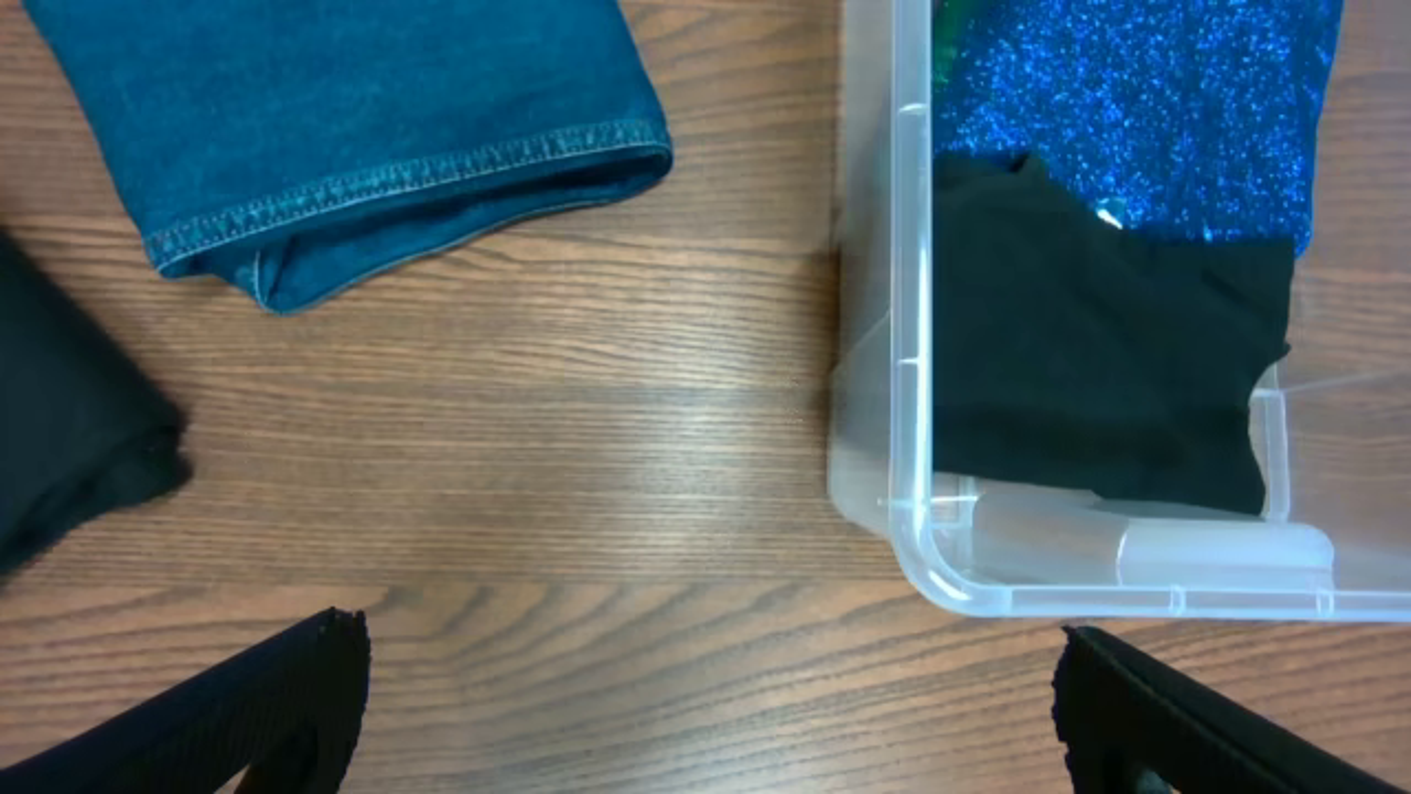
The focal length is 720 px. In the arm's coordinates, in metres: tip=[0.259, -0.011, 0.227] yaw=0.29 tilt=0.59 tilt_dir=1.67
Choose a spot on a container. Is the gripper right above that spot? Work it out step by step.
Container: pixel (1330, 576)
Where the gripper would land: (638, 535)
Error right in the picture ≈ 0.237 m
Error up in the picture ≈ -0.007 m
Picture right, in the arm's axes = (cos(yaw), sin(yaw)) = (cos(0.29), sin(0.29)) = (0.958, 0.286)
Picture up, in the arm's axes = (-sin(yaw), cos(yaw)) = (-0.286, 0.958)
Move = error right · picture right + error up · picture up = 0.237 · (0.958, 0.286) + (-0.007) · (-0.286, 0.958) = (0.229, 0.061) m
New position = tip + move = (0.259, -0.011) + (0.229, 0.061) = (0.488, 0.050) m
Distance to move = √(0.229² + 0.061²) = 0.237 m
Lined up (within 0.02 m)? 0.237 ≥ 0.02, so no
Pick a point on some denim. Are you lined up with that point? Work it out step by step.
Denim: pixel (336, 133)
Where the gripper would land: (638, 535)
Error right in the picture ≈ -0.124 m
Error up in the picture ≈ 0.158 m
Picture right, in the arm's axes = (cos(yaw), sin(yaw)) = (cos(0.29), sin(0.29)) = (0.958, 0.286)
Picture up, in the arm's axes = (-sin(yaw), cos(yaw)) = (-0.286, 0.958)
Move = error right · picture right + error up · picture up = -0.124 · (0.958, 0.286) + 0.158 · (-0.286, 0.958) = (-0.164, 0.116) m
New position = tip + move = (0.259, -0.011) + (-0.164, 0.116) = (0.095, 0.105) m
Distance to move = √((-0.164)² + 0.116²) = 0.201 m
Lined up (within 0.02 m)? 0.201 ≥ 0.02, so no
